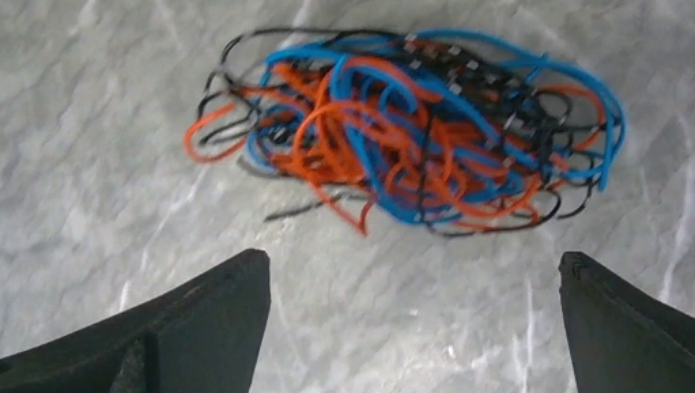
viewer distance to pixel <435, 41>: 0.20 m
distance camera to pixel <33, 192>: 0.24 m
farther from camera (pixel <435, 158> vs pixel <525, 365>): pixel <525, 365>
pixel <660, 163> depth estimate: 0.19 m
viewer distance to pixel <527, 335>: 0.21 m
